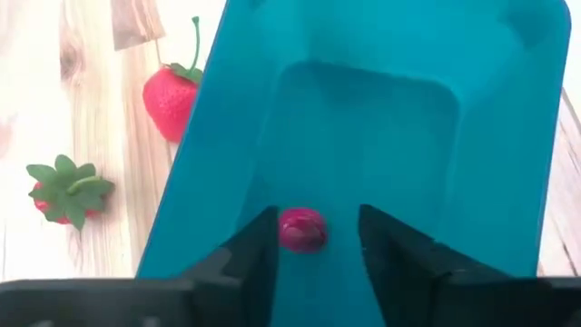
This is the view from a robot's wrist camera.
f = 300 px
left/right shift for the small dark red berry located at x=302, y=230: 5 mm left.
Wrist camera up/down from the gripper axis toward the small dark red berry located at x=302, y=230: Down.
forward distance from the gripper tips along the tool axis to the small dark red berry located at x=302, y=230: 30 mm.
